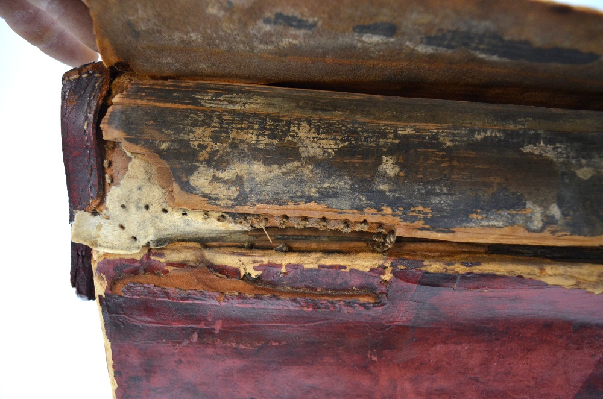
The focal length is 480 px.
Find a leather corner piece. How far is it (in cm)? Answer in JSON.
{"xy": [82, 134], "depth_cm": 21.4}
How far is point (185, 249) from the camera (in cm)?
23.1
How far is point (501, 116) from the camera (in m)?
0.217
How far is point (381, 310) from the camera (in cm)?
23.7
